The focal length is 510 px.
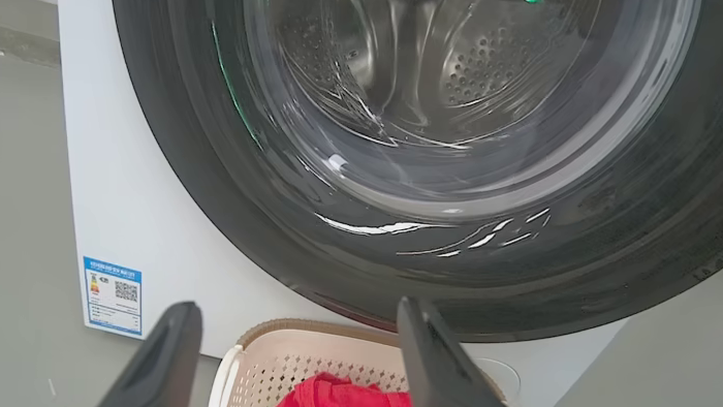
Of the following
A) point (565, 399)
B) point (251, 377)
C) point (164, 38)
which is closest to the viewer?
point (164, 38)

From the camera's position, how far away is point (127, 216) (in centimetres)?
49.5

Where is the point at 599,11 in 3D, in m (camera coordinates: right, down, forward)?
(0.177, -0.142, 0.392)

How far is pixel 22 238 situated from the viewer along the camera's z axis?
692 mm

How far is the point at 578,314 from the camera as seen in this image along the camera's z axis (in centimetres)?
40.2

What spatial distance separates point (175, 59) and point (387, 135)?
192 mm

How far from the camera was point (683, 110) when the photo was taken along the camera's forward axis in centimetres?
37.8

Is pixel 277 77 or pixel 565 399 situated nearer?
pixel 277 77

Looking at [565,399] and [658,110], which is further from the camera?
[565,399]

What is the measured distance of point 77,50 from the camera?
410 millimetres

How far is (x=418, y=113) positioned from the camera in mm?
452

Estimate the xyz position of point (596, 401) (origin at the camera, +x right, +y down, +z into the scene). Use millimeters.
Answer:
(346, 293, 753)

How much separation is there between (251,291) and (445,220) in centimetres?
22.7

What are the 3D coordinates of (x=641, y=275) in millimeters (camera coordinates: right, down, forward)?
(205, 53, 381)

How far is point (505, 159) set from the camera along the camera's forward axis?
17.99 inches

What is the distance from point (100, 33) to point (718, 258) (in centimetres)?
49.2

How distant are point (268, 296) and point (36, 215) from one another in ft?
1.474

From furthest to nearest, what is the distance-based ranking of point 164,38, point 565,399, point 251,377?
point 565,399
point 251,377
point 164,38

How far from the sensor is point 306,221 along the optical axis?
45.4 cm

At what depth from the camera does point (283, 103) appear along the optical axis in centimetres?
43.3

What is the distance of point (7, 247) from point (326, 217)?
1.731 feet

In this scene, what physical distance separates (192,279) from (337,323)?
16.6cm
